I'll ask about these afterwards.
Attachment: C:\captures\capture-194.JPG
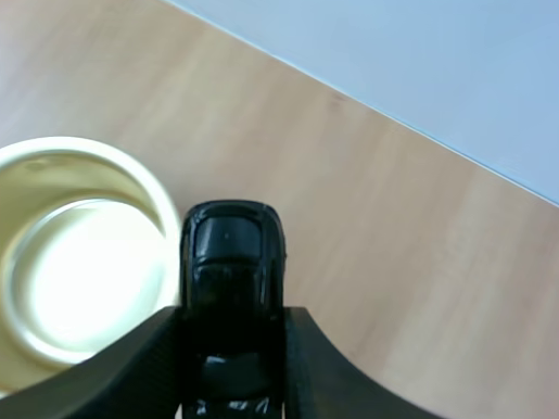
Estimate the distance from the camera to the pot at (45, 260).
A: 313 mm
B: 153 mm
A
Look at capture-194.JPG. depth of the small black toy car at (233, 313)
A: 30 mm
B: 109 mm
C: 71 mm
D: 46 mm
B
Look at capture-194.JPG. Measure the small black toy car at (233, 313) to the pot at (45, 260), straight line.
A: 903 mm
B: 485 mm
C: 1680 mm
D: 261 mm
D
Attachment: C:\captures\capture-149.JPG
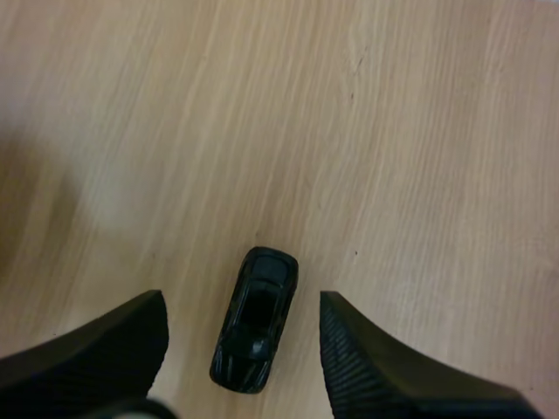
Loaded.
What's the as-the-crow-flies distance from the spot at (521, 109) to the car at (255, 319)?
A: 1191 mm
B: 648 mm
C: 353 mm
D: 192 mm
D
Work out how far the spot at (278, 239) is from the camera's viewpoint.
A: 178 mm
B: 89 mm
A
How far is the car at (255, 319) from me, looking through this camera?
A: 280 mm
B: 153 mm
B
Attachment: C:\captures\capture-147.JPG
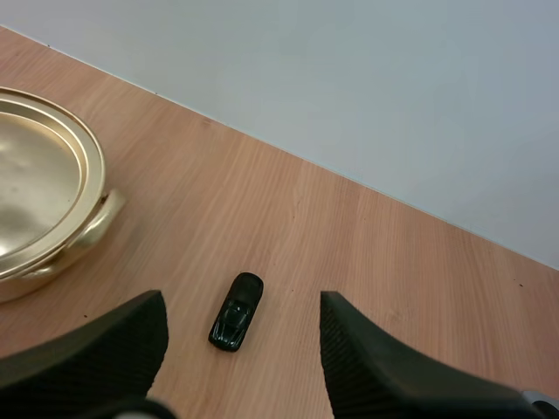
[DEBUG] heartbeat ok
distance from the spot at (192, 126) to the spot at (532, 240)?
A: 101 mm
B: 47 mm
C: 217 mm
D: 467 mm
D
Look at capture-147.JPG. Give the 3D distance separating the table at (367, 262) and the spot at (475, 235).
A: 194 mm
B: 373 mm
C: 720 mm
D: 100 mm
A
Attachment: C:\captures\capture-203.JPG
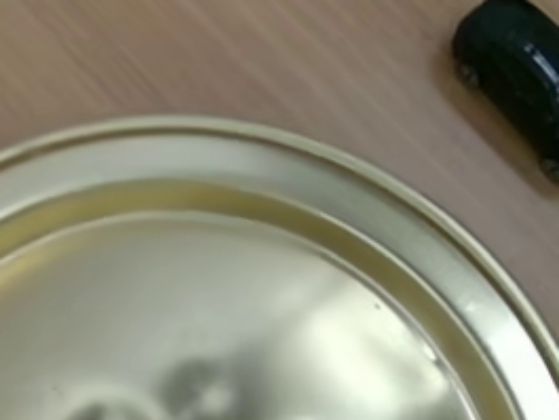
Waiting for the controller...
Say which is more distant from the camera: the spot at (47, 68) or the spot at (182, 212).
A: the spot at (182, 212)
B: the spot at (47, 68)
B
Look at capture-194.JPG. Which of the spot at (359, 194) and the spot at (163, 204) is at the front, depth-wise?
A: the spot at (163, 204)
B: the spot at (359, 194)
A
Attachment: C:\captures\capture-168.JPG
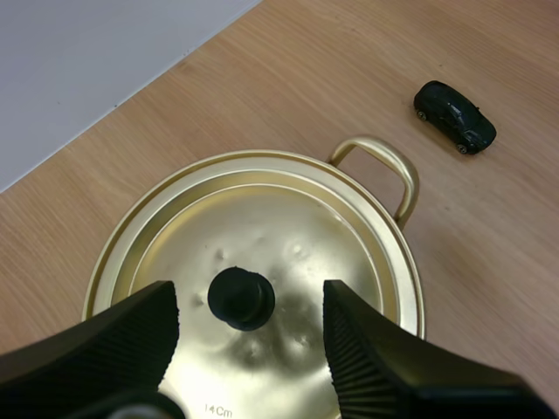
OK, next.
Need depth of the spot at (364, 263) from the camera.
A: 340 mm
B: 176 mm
B
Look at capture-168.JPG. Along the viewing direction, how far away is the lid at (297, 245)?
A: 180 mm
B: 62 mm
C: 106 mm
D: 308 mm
A
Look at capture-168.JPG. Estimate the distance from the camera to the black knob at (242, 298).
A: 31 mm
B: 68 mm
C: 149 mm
C
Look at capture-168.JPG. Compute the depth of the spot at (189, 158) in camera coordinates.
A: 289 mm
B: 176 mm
A
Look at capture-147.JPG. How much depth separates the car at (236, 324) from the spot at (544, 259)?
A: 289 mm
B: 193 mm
B
